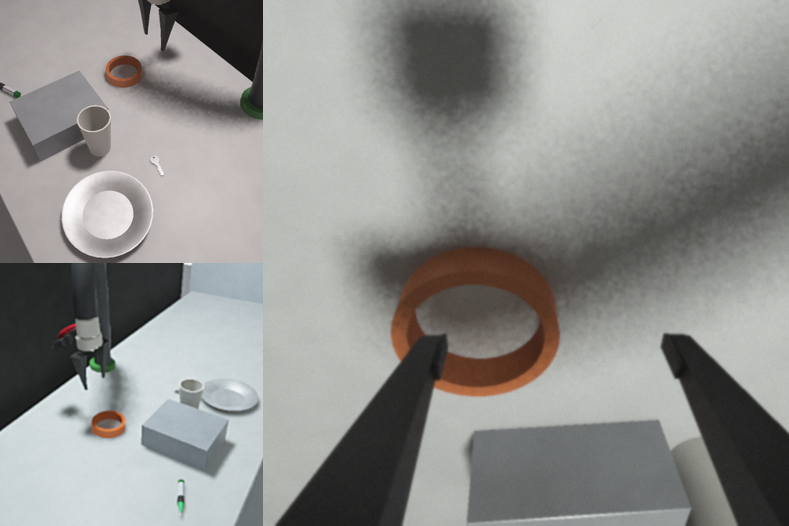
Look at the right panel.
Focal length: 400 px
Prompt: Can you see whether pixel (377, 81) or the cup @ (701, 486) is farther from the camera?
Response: The cup @ (701, 486).

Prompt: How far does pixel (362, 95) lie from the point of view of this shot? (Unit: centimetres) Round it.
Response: 18 centimetres.

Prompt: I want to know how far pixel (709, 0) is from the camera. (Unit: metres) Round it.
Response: 0.16 metres.

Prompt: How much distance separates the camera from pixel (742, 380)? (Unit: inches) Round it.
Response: 11 inches.

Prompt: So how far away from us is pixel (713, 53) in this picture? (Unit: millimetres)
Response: 173 millimetres.

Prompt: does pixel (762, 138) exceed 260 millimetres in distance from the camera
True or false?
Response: False.

